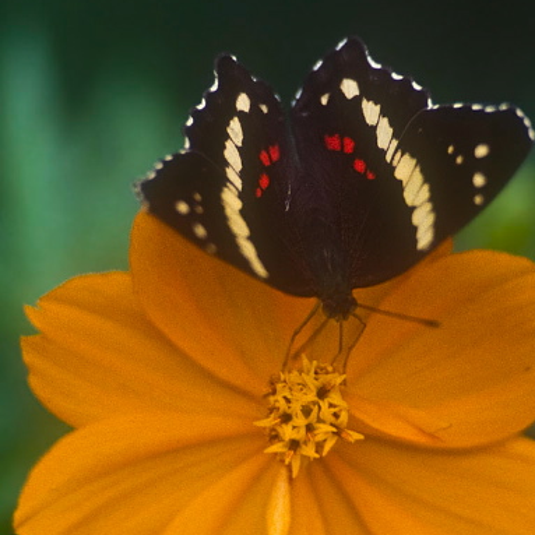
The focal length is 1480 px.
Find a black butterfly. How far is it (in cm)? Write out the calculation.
Position in the image: (333, 175)
Edge pixels: (143, 194), (525, 155)
Span in pixels = sqrt((525 - 143)^2 + (194 - 155)^2) = 384 px
Actual span ≈ 4.1 cm
Depth = focal length * actual span / span in pixels = 1480 * 4.1 / 384 = 15.8 cm
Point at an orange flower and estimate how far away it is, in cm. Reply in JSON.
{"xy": [317, 490], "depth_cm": 16.1}
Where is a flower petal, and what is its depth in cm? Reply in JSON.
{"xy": [472, 513], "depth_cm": 15.6}
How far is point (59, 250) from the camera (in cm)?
18.2
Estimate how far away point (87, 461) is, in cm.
15.0
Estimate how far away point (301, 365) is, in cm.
16.5
